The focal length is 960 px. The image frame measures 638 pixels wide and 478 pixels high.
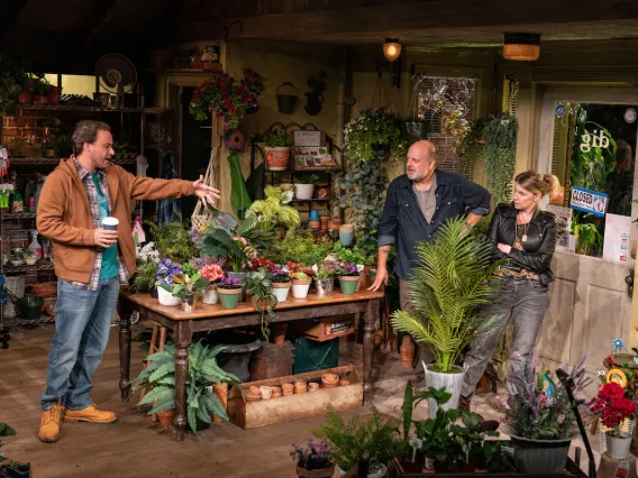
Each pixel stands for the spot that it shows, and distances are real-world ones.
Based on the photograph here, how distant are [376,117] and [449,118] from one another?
2.06 feet

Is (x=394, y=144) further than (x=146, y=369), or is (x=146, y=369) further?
(x=394, y=144)

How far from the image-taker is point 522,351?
255 inches

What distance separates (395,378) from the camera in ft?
24.7

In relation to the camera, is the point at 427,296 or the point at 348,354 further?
the point at 348,354

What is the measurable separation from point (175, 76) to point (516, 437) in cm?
653

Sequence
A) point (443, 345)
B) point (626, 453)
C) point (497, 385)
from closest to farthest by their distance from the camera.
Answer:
point (626, 453) < point (443, 345) < point (497, 385)

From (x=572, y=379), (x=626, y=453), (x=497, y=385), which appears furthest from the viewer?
(x=497, y=385)

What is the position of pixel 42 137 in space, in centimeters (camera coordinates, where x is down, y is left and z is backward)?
(-101, 274, -949)

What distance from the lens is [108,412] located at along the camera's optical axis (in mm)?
6305

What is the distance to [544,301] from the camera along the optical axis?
21.2 ft

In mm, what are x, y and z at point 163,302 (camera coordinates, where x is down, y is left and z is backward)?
(403, 987, -6094)

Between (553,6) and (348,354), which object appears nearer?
(553,6)

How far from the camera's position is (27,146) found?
9.02 m

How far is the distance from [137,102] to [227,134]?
68.0 inches

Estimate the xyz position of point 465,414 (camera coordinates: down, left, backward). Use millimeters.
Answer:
(769, -641, -4215)

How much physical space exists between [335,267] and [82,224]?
176cm

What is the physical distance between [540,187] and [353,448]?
291 centimetres

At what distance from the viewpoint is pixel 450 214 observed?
22.3 ft

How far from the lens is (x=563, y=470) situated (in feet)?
13.5

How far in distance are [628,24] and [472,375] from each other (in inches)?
101

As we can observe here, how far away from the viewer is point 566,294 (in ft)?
23.9

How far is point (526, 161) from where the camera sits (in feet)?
24.5
